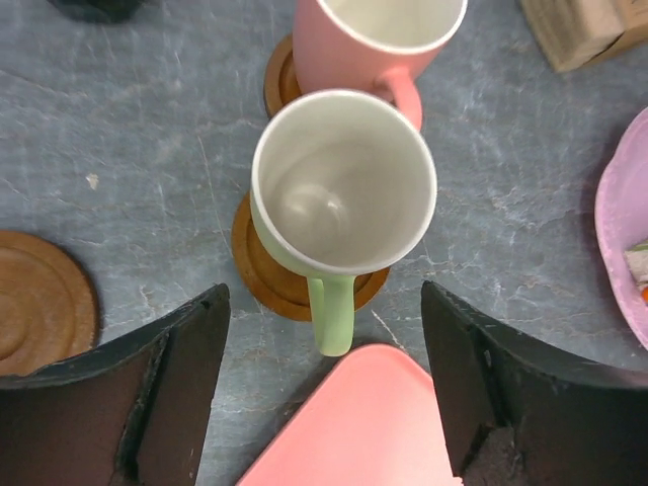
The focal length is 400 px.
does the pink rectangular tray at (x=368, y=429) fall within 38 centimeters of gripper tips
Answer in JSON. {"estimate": true}
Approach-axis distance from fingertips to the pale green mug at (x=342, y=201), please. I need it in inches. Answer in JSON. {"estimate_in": 4.1}
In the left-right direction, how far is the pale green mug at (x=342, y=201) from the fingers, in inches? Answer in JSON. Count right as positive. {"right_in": 0.4}
